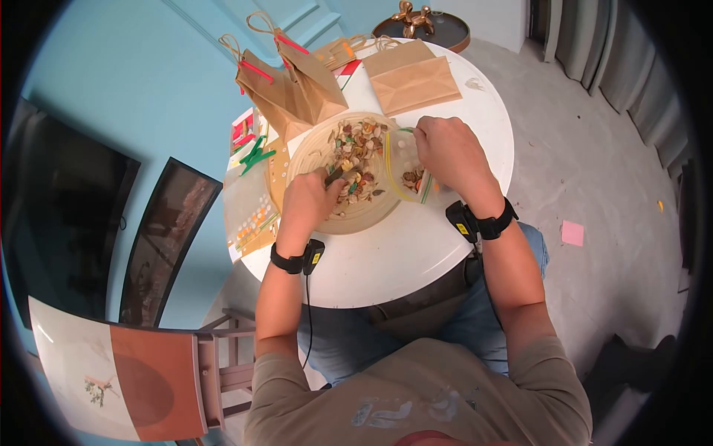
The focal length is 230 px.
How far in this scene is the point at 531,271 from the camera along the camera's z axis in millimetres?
246

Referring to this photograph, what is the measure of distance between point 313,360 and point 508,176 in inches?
24.76

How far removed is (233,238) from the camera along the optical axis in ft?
2.014

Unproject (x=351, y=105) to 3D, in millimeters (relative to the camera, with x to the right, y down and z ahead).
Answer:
(10, -311, 583)

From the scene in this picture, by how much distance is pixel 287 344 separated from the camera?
376 mm

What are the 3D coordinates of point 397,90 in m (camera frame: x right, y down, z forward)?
(0.122, -0.314, 0.495)

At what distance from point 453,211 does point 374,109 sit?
372 millimetres

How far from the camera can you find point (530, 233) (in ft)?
1.129

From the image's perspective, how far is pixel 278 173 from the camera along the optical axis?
626 mm

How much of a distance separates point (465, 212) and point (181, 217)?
127.8 centimetres

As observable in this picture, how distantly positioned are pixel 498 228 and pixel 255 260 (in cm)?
55.1

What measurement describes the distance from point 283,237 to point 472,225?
0.995ft

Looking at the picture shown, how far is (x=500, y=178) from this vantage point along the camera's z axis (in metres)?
0.379

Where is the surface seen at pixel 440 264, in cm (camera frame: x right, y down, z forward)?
(16.9, 8.6, 38.9)

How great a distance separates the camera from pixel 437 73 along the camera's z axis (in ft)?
1.475

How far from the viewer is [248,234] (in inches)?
23.19

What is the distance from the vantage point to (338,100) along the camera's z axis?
0.573 metres

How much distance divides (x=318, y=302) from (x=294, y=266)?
0.431ft
